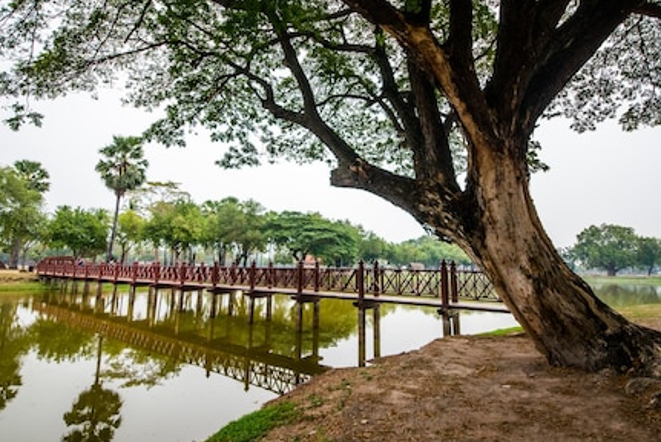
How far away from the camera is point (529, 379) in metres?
5.47

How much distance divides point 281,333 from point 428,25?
14263 millimetres

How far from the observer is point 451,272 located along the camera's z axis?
40.9 ft

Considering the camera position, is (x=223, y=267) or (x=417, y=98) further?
(x=223, y=267)

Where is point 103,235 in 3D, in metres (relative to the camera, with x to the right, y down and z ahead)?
(-24.24, 1.45, 41.46)

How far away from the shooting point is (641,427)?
12.2ft

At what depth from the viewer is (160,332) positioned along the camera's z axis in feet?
53.9

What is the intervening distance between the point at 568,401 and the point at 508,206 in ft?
7.57

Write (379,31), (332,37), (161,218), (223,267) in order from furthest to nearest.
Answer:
(161,218)
(223,267)
(332,37)
(379,31)

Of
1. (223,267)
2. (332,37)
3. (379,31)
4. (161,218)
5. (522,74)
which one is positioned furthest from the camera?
(161,218)

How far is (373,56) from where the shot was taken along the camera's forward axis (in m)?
7.03

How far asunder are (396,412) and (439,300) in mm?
9744

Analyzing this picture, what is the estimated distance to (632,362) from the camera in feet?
16.4

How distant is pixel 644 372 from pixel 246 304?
27519 mm

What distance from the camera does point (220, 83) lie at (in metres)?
8.45

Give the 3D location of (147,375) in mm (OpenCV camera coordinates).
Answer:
(-4792, 4020, 10355)

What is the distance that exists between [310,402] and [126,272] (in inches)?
927

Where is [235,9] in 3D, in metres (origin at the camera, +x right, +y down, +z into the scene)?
(-1.64, -3.65, 6.55)

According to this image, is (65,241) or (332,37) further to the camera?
(65,241)

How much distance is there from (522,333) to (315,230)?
36.1 m

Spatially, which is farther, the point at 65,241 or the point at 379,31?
the point at 65,241

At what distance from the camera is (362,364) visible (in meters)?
11.2

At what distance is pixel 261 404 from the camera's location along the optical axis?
313 inches
